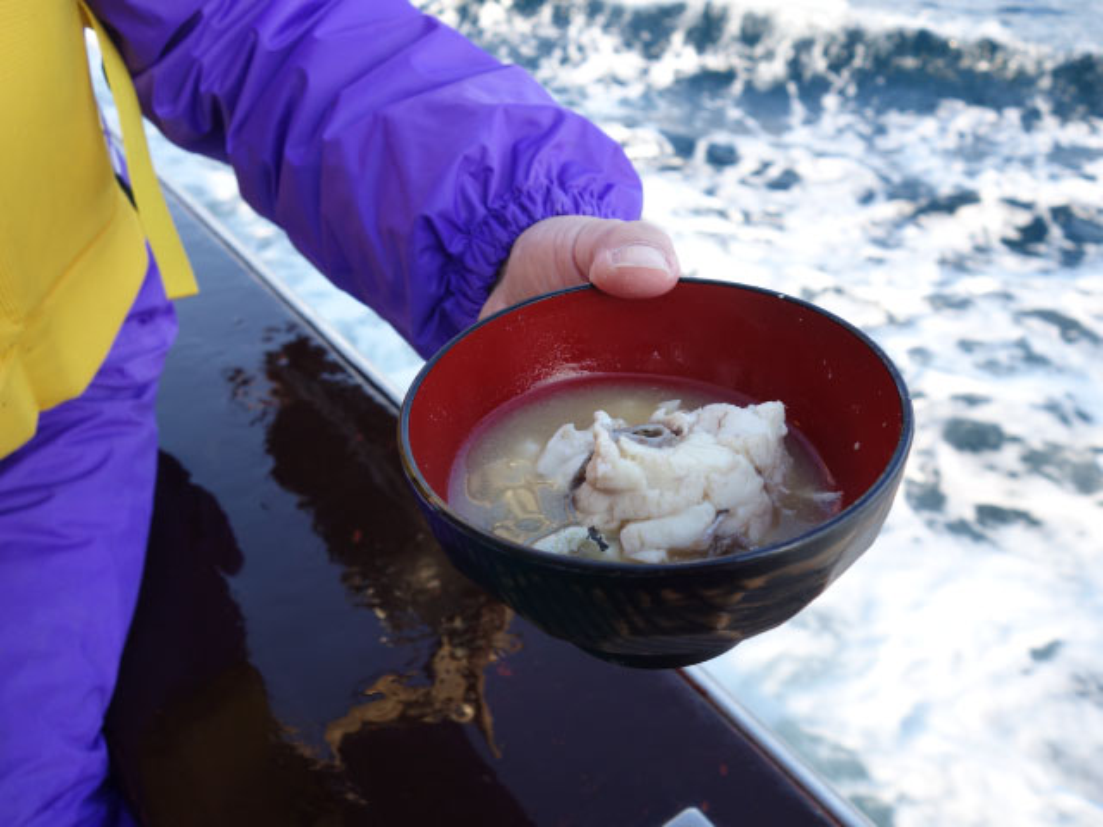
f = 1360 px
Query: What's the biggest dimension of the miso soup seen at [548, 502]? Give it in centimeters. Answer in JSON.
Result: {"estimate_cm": 9.4}
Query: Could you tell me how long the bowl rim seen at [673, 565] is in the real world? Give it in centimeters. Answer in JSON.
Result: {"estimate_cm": 10.7}
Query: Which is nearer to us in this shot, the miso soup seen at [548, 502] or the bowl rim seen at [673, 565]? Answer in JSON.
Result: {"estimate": "bowl rim"}
